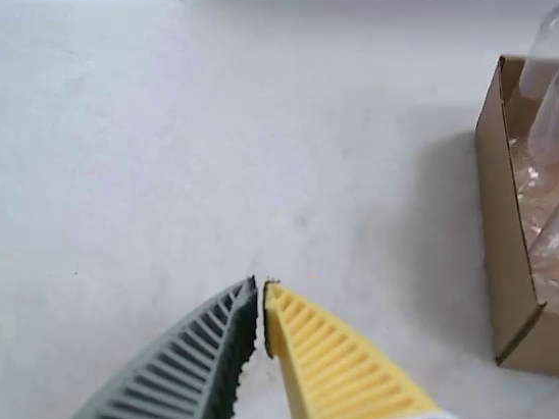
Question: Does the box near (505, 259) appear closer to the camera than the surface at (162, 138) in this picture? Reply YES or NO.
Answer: YES

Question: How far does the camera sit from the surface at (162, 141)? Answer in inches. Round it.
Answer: Around 12 inches.

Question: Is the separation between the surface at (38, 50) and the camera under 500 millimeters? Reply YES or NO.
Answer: YES

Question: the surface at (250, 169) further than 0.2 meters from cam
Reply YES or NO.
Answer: YES

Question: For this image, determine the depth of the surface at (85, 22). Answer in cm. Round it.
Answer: 41 centimeters or so.

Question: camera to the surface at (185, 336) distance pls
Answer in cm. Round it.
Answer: Its depth is about 11 centimeters.

